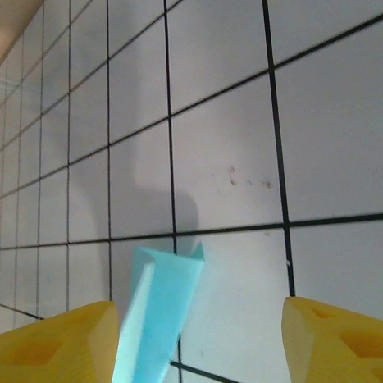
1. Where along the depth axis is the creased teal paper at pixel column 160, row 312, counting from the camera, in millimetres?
255 millimetres.
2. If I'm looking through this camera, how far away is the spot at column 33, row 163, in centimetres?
50.9 centimetres.
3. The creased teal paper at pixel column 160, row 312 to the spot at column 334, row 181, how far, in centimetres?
16.5 centimetres.
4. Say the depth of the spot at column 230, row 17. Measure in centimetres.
23.8 centimetres.
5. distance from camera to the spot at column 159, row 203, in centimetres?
27.9 centimetres.
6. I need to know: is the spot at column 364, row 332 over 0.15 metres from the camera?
No.
